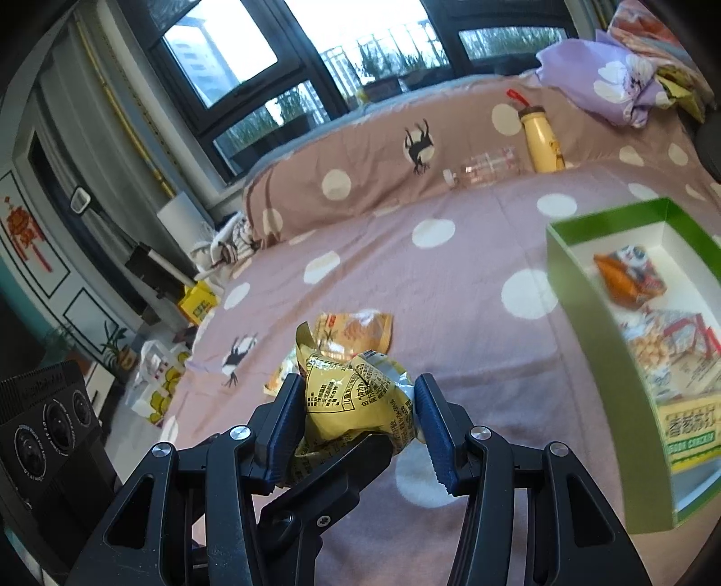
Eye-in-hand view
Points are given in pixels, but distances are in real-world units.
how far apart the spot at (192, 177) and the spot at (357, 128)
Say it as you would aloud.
One hundred one centimetres
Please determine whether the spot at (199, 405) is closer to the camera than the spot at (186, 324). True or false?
True
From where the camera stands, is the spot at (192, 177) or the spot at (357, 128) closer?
The spot at (357, 128)
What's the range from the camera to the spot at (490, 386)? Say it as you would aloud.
Twenty-one centimetres
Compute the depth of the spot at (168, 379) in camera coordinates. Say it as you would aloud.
Seventy-three centimetres
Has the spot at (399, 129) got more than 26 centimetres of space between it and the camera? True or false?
True
